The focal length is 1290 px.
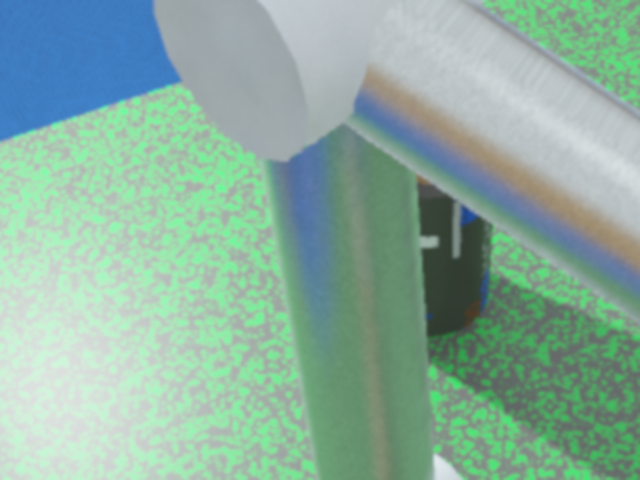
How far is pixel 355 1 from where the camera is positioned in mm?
298

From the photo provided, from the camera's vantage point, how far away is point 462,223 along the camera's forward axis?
62.1cm

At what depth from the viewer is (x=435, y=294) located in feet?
2.141

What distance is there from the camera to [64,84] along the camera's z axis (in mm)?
2346
